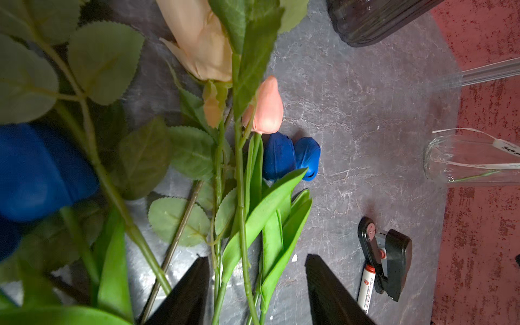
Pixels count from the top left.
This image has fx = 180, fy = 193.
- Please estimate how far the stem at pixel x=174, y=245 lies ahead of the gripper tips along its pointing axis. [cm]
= 3.7
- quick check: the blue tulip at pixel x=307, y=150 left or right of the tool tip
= right
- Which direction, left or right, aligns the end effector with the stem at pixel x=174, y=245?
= left
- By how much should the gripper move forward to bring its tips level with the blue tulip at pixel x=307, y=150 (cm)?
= 10.5
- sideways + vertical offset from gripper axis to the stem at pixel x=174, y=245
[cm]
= left: 6.5 and down: 3.1
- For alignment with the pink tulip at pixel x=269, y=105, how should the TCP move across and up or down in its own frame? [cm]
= right: 1.0 and up: 5.9
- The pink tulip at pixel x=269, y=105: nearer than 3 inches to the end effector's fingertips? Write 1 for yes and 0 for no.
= 0
